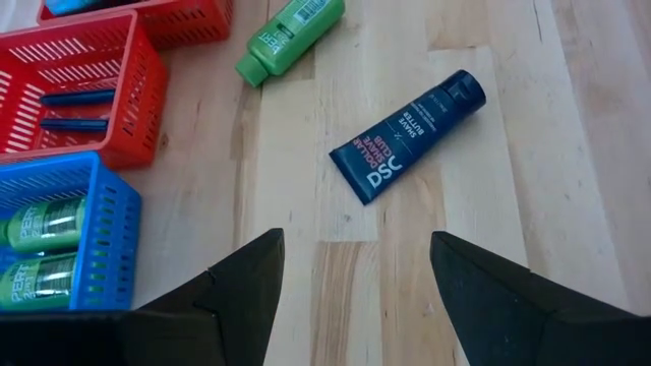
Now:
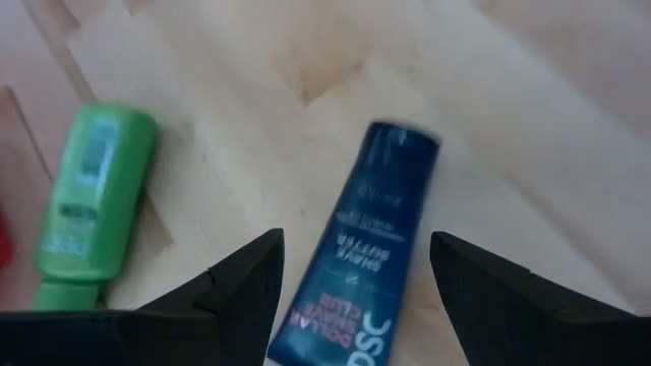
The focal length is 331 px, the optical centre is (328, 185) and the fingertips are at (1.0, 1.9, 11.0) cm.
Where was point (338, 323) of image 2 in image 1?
[376, 154]
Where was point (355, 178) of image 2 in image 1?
[432, 90]
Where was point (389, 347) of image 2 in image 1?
[393, 178]
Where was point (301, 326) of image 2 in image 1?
[357, 147]
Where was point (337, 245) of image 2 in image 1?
[402, 115]
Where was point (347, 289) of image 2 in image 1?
[392, 139]
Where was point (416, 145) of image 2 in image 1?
[473, 91]
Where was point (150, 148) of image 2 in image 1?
[331, 24]
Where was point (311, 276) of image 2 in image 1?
[379, 125]
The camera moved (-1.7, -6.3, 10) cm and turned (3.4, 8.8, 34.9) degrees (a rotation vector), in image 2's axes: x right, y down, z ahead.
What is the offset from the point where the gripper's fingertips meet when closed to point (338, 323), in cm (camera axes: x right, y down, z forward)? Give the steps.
Same point in image 1: (376, 154)
Lens distortion: small
Without the rotation = (376, 154) rotated by (-3.4, -8.8, -34.9) degrees = (308, 166)
Disparity in y = 166 - 323 = -157 px
Pixels from centre = 166 - 185 = -19 px
Depth = (focal length * move down - pixels from centre * move ahead) / disparity = (331 * (-6.3) - (-19) * 10) / (-157) = (-2085.3 - (-190)) / (-157) = -1895.3 / (-157) = 12.1 cm
Right of the camera = (x - centre x) * depth / focal length = (338 - 328) * 12.1 / 331 = 0.4 cm
Down from the camera = (y - centre y) * depth / focal length = (323 - 185) * 12.1 / 331 = 5.0 cm
From the fingertips = (right, down, depth) - fingertips = (0.4, 5.0, 12.1) - (1.0, 1.9, 11.0) = (-0.6, 3.1, 1.1) cm
Between the fingers? no
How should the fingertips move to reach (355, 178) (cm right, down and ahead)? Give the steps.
Same point in image 1: (432, 90)
Lens distortion: small
Without the rotation = (432, 90) rotated by (-3.4, -8.8, -34.9) degrees = (316, 86)
Disparity in y = 86 - 178 = -92 px
Pixels from centre = 86 - 185 = -99 px
Depth = (focal length * move down - pixels from centre * move ahead) / disparity = (331 * (-6.3) - (-99) * 10) / (-92) = (-2085.3 - (-990)) / (-92) = -1095.3 / (-92) = 11.9 cm
Right of the camera = (x - centre x) * depth / focal length = (355 - 328) * 11.9 / 331 = 1.0 cm
Down from the camera = (y - centre y) * depth / focal length = (178 - 185) * 11.9 / 331 = -0.3 cm
From the fingertips = (right, down, depth) - fingertips = (1.0, -0.3, 11.9) - (1.0, 1.9, 11.0) = (0.0, -2.2, 0.9) cm
Between the fingers? no
